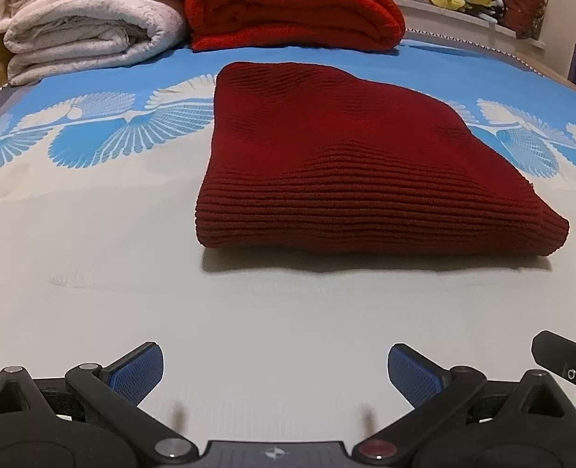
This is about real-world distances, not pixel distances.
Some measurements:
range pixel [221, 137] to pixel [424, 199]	18.9 centimetres
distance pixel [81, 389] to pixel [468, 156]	35.3 centimetres
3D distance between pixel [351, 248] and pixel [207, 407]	15.7 centimetres
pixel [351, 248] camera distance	26.9 centimetres
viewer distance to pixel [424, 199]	25.2 centimetres
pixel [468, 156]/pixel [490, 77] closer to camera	pixel [468, 156]
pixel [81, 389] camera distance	7.4 centimetres
